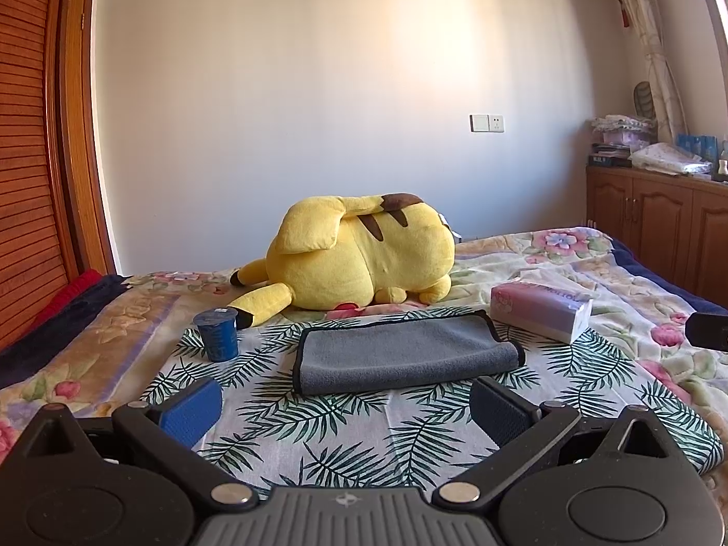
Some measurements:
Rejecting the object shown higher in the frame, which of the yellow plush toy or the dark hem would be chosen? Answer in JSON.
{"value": "the dark hem"}

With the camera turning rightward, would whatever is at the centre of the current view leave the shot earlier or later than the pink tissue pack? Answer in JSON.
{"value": "earlier"}

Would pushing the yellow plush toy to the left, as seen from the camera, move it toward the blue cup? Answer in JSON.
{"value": "yes"}

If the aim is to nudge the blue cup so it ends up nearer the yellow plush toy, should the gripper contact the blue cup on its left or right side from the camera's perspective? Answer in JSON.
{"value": "left"}

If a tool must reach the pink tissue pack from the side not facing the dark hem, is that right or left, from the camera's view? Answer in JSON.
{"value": "right"}

